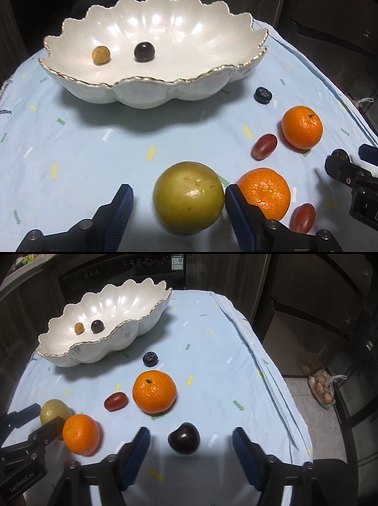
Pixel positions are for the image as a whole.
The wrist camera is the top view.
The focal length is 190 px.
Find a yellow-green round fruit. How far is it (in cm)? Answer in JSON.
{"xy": [189, 198], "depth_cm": 10.3}
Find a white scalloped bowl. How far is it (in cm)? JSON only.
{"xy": [181, 22], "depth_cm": 29.1}
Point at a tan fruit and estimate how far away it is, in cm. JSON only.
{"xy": [101, 55], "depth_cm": 22.6}
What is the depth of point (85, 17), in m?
0.24
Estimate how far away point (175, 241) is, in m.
0.12
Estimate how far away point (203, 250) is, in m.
0.12
